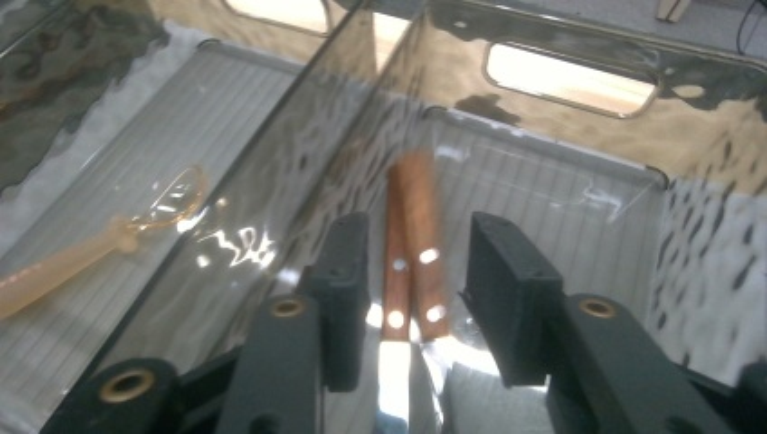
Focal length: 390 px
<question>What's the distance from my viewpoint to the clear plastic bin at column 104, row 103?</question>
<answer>9.8 inches.</answer>
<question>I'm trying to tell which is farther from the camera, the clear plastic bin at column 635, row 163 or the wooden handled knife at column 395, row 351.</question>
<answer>The clear plastic bin.</answer>
